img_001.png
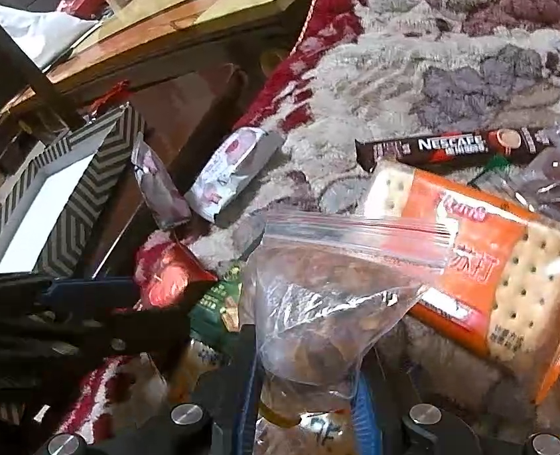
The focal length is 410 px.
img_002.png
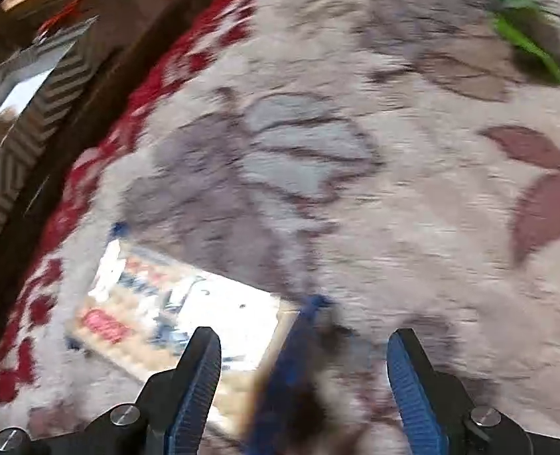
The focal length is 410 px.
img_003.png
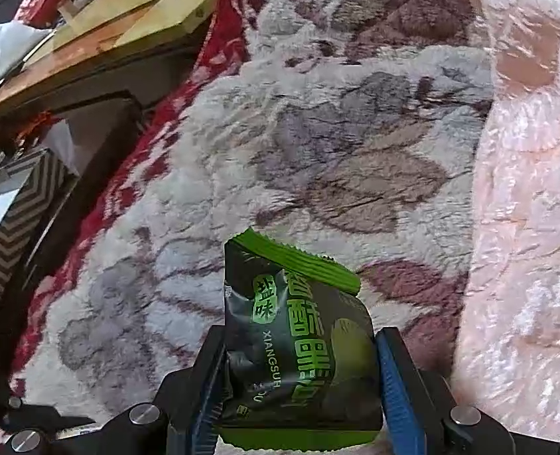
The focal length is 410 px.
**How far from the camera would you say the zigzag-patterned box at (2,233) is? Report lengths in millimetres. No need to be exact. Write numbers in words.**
Three hundred ten millimetres

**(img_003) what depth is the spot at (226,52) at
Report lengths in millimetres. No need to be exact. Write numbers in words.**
Four hundred ten millimetres

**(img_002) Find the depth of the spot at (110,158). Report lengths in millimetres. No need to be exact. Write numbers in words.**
Two hundred sixty-four millimetres

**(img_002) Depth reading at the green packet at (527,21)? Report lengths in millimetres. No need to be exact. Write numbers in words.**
One hundred seventy-four millimetres

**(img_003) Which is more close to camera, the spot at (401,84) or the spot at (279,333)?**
The spot at (279,333)

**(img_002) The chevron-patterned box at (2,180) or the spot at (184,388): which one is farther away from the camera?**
The chevron-patterned box at (2,180)

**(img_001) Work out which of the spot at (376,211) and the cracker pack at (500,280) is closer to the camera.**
The cracker pack at (500,280)

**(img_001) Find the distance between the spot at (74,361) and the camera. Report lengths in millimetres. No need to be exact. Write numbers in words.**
One hundred twenty-six millimetres

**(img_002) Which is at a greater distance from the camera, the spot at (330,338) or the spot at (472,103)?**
The spot at (472,103)

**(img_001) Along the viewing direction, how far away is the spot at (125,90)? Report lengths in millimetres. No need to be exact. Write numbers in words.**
Five hundred seventy-six millimetres

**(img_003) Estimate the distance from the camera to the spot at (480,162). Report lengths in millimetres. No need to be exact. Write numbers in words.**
One hundred ninety-six millimetres

